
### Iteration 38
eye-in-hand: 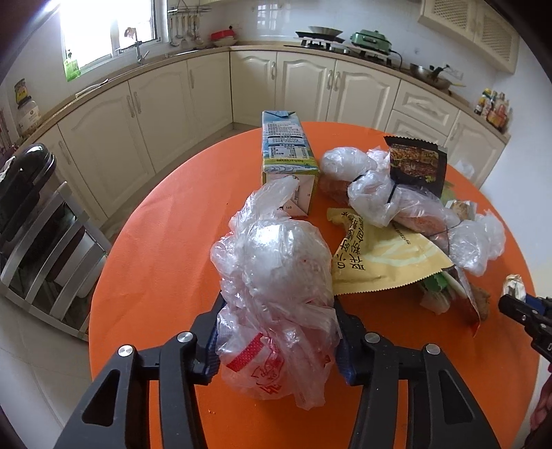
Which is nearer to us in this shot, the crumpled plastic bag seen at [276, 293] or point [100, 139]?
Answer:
Pretty sure it's the crumpled plastic bag seen at [276, 293].

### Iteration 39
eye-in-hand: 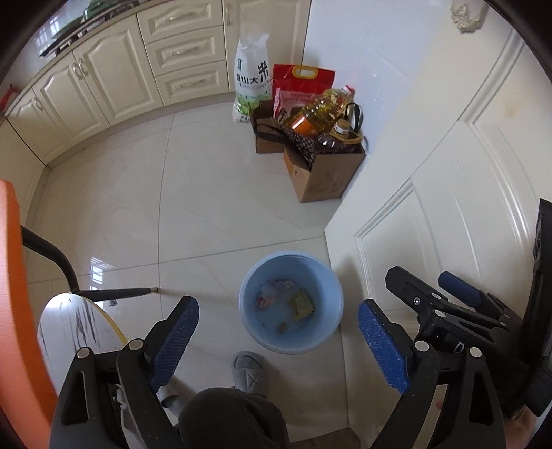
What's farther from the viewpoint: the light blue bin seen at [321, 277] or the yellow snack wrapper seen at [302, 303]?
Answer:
Probably the yellow snack wrapper.
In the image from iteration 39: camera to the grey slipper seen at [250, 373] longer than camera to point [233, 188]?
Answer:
no

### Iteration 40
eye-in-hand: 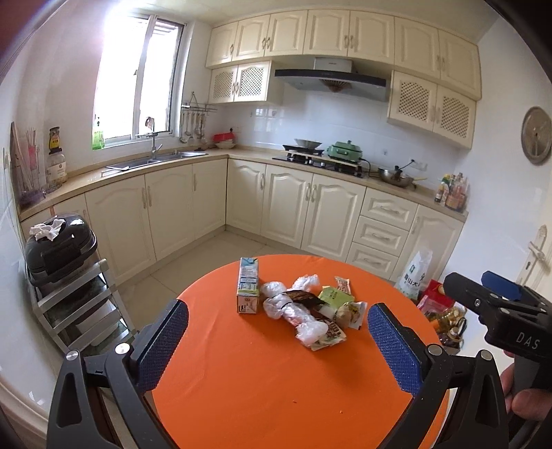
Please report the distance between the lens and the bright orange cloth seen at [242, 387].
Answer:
Approximately 260 mm.
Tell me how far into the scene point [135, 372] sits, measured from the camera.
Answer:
About 61 mm from the camera.
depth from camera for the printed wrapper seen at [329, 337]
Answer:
That's 341 mm.
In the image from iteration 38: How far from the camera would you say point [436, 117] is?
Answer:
Roughly 872 mm from the viewpoint.
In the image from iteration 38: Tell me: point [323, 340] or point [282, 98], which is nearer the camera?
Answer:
Point [323, 340] is closest.
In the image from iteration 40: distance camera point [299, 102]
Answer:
Roughly 2104 mm.
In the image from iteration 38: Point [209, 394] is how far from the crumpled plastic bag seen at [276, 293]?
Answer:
It's about 88 mm.
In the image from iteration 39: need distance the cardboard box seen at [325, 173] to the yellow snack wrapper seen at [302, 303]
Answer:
~467 mm
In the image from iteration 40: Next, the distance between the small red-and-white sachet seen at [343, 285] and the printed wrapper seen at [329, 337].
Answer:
Looks like 159 mm.
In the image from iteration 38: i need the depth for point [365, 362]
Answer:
70 mm from the camera.
